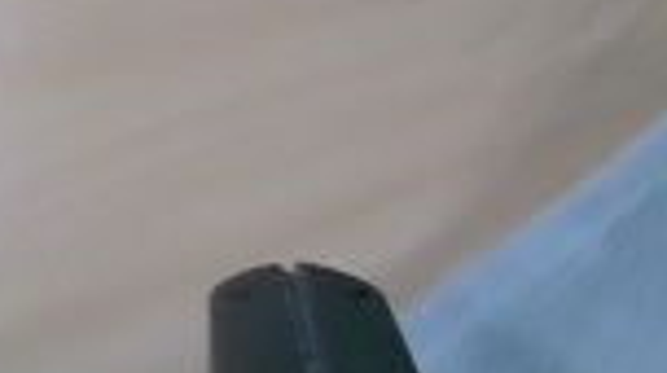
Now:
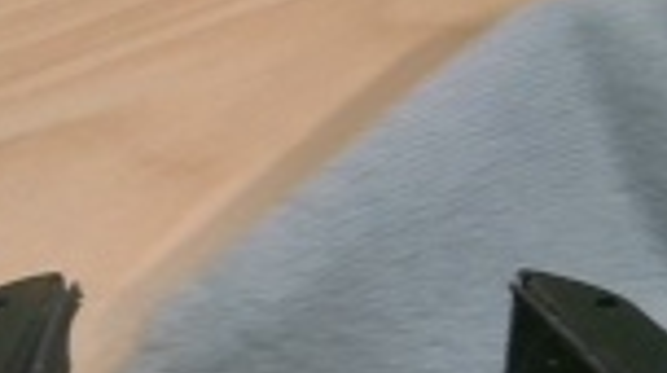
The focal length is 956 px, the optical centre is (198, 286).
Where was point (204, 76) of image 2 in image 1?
out of view
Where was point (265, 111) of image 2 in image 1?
out of view
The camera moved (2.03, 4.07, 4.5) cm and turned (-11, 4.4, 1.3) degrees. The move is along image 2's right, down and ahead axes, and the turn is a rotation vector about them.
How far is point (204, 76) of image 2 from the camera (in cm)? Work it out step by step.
Same point in image 1: out of view, so can't triangulate
Estimated depth: about 17.4 cm
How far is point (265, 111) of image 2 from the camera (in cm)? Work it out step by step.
Same point in image 1: out of view, so can't triangulate
Estimated depth: about 17.4 cm
